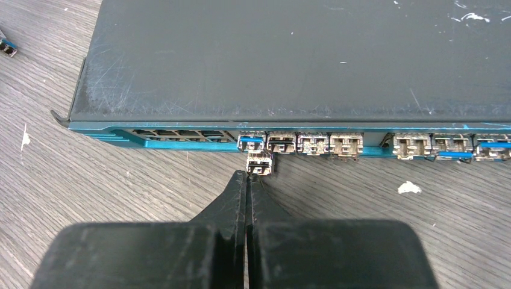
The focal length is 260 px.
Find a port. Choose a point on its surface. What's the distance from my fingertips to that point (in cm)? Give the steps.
Where the fingertips would meet: at (247, 179), depth ~ 14.9 cm
Port: at (260, 159), depth ~ 13.3 cm
Ahead = object depth - fingertip depth = 13.3 - 14.9 = -1.6 cm
Right of the fingertips ~ 0.7 cm
Down from the fingertips ~ -1.2 cm
Straight-line distance = sqrt(ahead**2 + right**2 + down**2) = sqrt((-1.6)**2 + 0.7**2 + (-1.2)**2) = 2.1 cm
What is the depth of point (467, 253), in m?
0.116
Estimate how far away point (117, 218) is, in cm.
16.8
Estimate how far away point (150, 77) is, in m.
0.133
